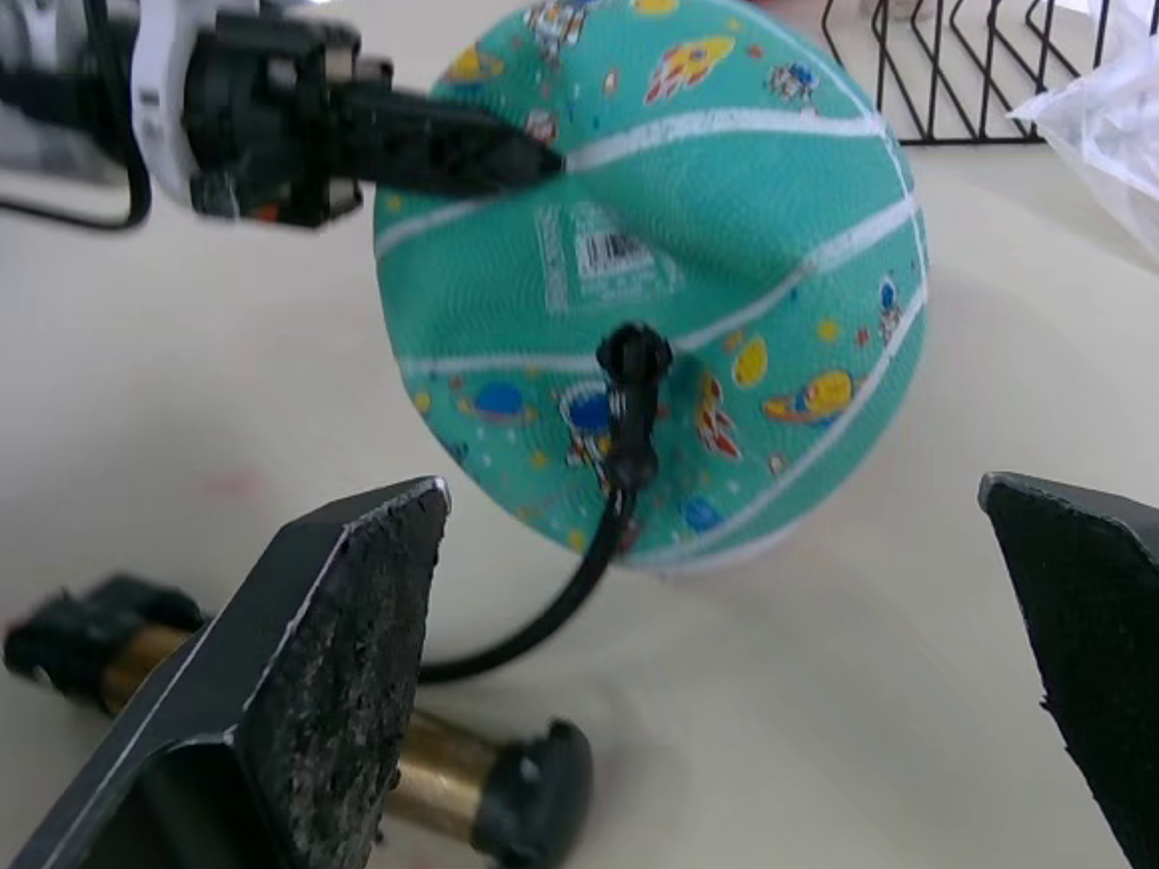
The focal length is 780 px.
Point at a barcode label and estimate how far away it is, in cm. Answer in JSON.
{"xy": [610, 252], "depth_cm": 23.8}
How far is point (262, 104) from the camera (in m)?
0.227
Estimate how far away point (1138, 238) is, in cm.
36.7
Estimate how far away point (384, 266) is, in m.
0.258
